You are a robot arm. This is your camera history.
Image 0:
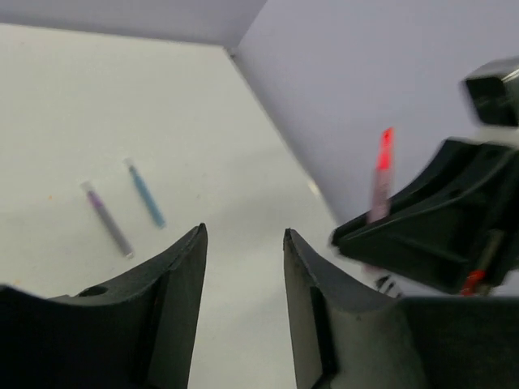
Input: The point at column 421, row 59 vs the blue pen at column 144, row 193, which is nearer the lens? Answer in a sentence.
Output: Looking at the point at column 421, row 59 and the blue pen at column 144, row 193, what sits nearer the lens is the blue pen at column 144, row 193.
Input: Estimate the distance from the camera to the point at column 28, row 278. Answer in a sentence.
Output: The z-distance from the camera to the point at column 28, row 278 is 34.8 centimetres.
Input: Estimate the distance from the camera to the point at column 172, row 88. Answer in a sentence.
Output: The point at column 172, row 88 sits 62.9 centimetres from the camera.
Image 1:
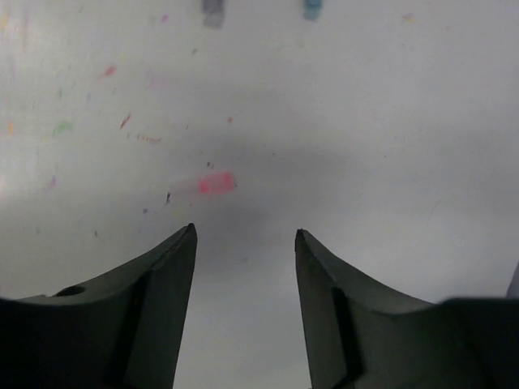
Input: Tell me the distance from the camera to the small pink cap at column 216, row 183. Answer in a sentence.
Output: In camera coordinates, the small pink cap at column 216, row 183 has a depth of 21.3 centimetres.
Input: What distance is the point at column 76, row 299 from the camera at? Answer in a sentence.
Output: In this image, the depth of the point at column 76, row 299 is roughly 6.3 centimetres.
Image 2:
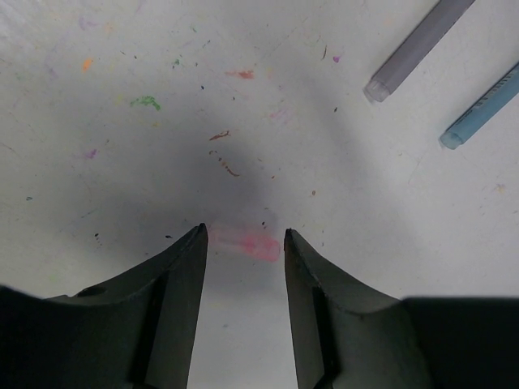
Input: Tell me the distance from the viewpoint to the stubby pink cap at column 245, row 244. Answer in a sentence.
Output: The scene depth at the stubby pink cap at column 245, row 244 is 17.2 centimetres.
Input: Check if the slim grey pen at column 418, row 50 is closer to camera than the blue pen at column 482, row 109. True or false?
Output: True.
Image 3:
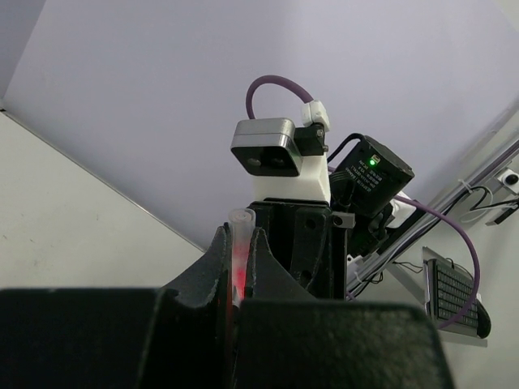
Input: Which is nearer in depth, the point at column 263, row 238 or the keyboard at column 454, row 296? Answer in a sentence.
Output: For the point at column 263, row 238 versus the keyboard at column 454, row 296, closer to the camera is the point at column 263, row 238.
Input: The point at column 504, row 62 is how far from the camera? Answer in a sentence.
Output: In camera coordinates, the point at column 504, row 62 has a depth of 70.2 centimetres.
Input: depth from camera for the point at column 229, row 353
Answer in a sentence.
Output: Measured from the camera, the point at column 229, row 353 is 7.2 centimetres away.
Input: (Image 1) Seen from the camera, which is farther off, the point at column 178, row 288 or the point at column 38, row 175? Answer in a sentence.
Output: Comparing the point at column 38, row 175 and the point at column 178, row 288, the more distant object is the point at column 38, row 175.
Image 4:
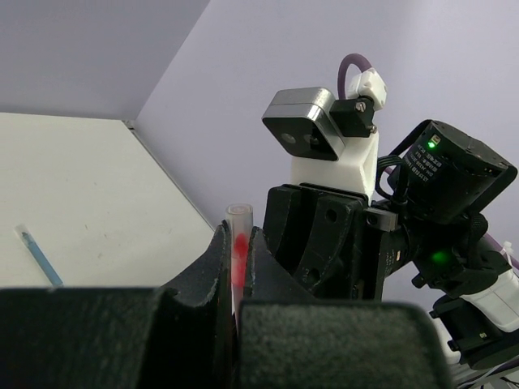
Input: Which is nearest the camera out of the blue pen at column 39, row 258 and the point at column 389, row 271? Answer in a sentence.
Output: In the depth comparison of the blue pen at column 39, row 258 and the point at column 389, row 271, the closer one is the point at column 389, row 271.
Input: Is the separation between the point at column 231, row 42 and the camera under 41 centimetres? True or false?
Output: False.
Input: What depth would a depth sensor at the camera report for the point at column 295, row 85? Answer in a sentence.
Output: The range from the camera to the point at column 295, row 85 is 73.2 centimetres.
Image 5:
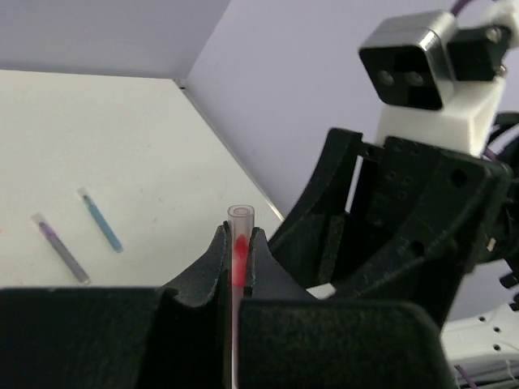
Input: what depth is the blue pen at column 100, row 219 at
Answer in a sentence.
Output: The range from the camera to the blue pen at column 100, row 219 is 48.4 centimetres.
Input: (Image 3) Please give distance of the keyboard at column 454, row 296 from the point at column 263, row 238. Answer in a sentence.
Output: In the real scene, the keyboard at column 454, row 296 and the point at column 263, row 238 are separated by 76.9 centimetres, point to point.
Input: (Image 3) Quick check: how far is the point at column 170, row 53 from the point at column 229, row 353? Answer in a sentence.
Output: The distance of the point at column 170, row 53 from the point at column 229, row 353 is about 77.3 centimetres.
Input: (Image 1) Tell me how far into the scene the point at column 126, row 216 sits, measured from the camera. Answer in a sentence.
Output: The picture puts the point at column 126, row 216 at a depth of 19.3 centimetres.
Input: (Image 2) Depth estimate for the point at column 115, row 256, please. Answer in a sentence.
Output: The picture puts the point at column 115, row 256 at a depth of 14.7 centimetres.
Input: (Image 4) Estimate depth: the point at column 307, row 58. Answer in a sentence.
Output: Relative to the camera, the point at column 307, row 58 sits at a depth of 71.1 centimetres.
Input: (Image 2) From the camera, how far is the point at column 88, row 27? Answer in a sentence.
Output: The scene depth at the point at column 88, row 27 is 10.2 centimetres.
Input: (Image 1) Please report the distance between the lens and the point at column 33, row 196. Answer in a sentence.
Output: The picture puts the point at column 33, row 196 at a depth of 17.0 centimetres.
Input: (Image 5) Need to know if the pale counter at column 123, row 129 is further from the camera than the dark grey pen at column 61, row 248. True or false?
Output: True.
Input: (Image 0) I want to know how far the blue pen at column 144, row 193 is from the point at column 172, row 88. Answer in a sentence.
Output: A straight line from the blue pen at column 144, row 193 to the point at column 172, row 88 would be 25.9 centimetres long.
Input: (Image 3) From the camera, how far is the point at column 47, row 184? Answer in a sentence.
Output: The point at column 47, row 184 is at a depth of 64.7 centimetres.
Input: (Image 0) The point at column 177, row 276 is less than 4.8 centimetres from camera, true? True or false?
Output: False.
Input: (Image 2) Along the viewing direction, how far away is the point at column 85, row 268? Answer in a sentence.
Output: The camera is separated from the point at column 85, row 268 by 14.4 centimetres.
